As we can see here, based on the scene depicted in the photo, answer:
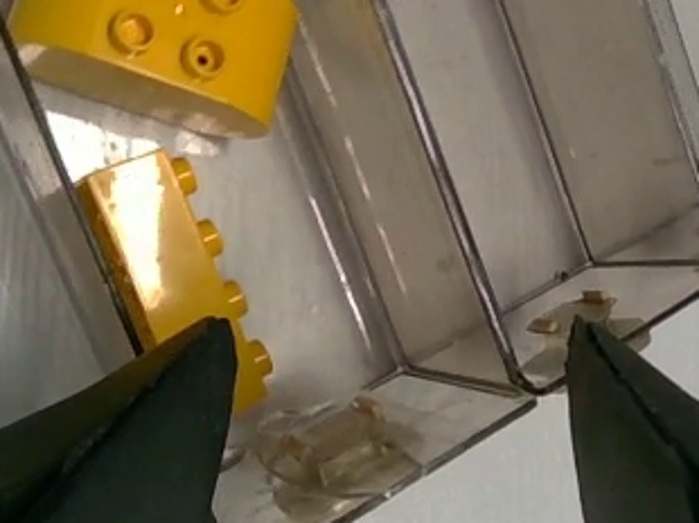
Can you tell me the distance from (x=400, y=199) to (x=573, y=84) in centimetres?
8.4

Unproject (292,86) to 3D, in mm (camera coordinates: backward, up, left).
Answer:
(-252, 50, 16)

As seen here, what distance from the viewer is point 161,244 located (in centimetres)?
20.2

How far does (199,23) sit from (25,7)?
0.036 m

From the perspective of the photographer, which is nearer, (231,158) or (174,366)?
(174,366)

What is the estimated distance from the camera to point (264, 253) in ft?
0.819

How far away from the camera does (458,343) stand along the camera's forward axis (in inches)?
9.00

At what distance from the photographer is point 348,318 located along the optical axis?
260mm

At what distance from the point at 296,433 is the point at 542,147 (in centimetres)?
12.7

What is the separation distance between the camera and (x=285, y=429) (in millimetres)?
239

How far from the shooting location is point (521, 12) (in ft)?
0.919

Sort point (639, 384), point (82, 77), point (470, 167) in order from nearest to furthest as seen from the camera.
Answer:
point (639, 384) → point (82, 77) → point (470, 167)

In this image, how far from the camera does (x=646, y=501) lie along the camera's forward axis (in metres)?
0.095

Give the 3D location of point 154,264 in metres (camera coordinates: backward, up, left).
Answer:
(-0.201, -0.001, 0.043)

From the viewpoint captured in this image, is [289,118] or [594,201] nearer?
[289,118]

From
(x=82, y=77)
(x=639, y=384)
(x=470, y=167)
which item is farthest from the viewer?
(x=470, y=167)

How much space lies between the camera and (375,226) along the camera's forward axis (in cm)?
24.8

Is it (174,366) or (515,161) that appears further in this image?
(515,161)

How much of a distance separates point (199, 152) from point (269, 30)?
46 mm

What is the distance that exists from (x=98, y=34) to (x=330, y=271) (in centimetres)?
9.6

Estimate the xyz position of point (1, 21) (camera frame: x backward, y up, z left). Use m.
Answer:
(-0.168, 0.044, 0.064)

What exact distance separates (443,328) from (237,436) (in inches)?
2.46

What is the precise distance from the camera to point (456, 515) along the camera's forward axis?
275mm
